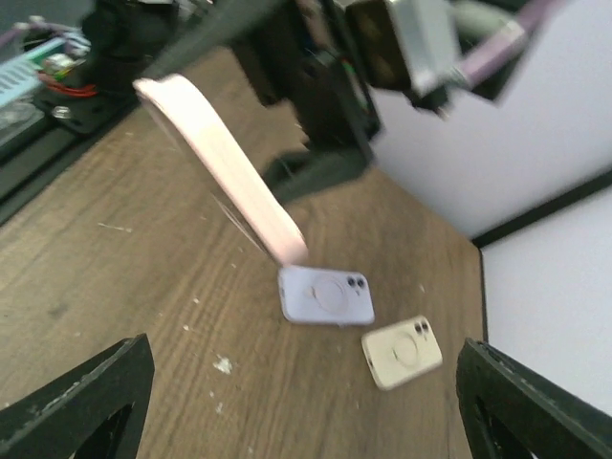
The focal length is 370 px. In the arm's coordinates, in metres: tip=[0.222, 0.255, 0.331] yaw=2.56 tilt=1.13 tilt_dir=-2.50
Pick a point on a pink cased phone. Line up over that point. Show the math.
Pink cased phone: at (173, 100)
Where the gripper would land: (88, 436)
Error right in the image ≈ -0.048 m (measured in the arm's xy plane; from this camera angle, the point appears right of the landing spot)
Error up in the image ≈ 0.075 m
Image right, in the arm's axes = (cos(yaw), sin(yaw)) = (cos(2.56), sin(2.56)) = (-0.836, 0.549)
Image up, in the arm's axes = (-sin(yaw), cos(yaw)) = (-0.549, -0.836)
Move = error right × image right + error up × image up = -0.048 × (-0.836, 0.549) + 0.075 × (-0.549, -0.836) = (-0.001, -0.089) m
Target = tip + move = (0.222, 0.255) + (-0.001, -0.089) = (0.221, 0.166) m
Distance to move = √((-0.001)² + (-0.089)²) = 0.089 m
Lined up before the move (within 0.02 m)? 0.089 ≥ 0.02, so no
